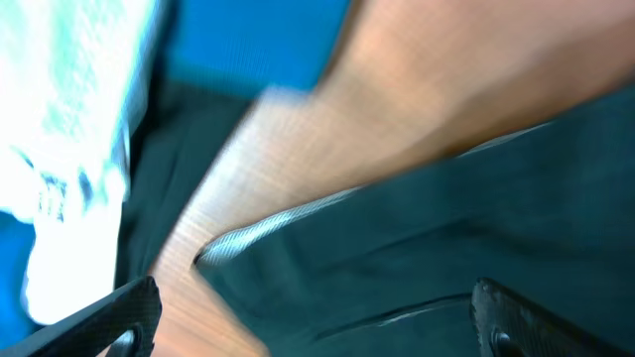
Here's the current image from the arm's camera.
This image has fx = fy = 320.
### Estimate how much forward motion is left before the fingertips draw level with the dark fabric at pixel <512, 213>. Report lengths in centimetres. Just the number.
6.6

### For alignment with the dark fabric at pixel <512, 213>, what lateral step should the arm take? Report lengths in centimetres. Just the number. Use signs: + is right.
+9.8

